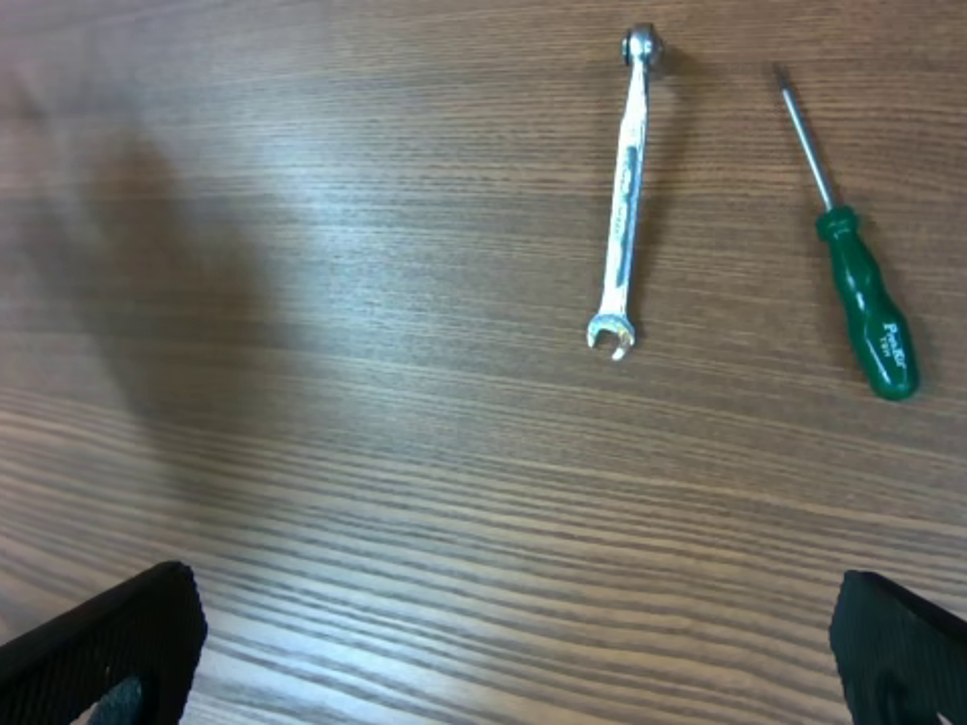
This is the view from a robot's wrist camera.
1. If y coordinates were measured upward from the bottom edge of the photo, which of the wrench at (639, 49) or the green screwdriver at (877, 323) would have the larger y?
The wrench.
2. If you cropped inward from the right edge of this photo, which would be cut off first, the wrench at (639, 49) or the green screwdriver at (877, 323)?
The green screwdriver.
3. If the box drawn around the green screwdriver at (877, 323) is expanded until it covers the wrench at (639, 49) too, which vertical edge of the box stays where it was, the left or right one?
Right.
